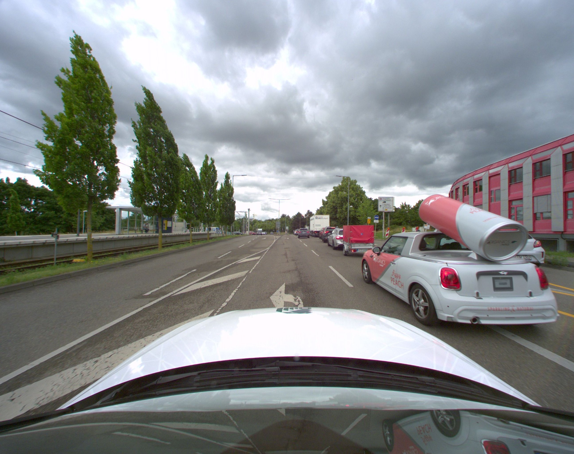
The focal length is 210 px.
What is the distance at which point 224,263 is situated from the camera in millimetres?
9213

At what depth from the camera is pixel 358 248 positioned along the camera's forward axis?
10654 millimetres

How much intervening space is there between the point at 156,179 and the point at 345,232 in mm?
12545

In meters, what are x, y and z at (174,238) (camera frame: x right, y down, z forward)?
(-15.68, 1.65, 28.94)

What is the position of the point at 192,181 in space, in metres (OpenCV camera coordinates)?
(-9.02, -4.00, 19.67)

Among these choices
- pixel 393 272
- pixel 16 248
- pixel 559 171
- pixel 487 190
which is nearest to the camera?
pixel 393 272

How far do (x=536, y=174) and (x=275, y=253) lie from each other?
22.8 metres

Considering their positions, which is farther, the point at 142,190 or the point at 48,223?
the point at 48,223

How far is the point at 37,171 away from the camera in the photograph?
837cm

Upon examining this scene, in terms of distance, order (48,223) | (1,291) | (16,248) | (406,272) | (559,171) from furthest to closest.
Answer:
(48,223)
(559,171)
(16,248)
(1,291)
(406,272)

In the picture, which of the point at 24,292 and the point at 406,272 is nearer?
the point at 406,272

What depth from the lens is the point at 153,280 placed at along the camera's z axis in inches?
250

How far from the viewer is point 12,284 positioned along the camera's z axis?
217 inches

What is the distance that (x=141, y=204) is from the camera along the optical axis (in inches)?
554

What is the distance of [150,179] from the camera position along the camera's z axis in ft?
44.6

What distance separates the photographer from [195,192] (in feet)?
69.6

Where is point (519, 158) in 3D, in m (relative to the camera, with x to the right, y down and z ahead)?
(20.72, -6.02, 19.48)

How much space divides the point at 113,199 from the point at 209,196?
54.7 feet

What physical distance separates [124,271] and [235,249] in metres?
7.86

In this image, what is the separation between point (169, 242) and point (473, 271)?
2757 centimetres

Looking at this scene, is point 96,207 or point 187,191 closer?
point 96,207

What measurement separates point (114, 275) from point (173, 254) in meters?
5.53

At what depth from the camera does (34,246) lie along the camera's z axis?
12.2 meters
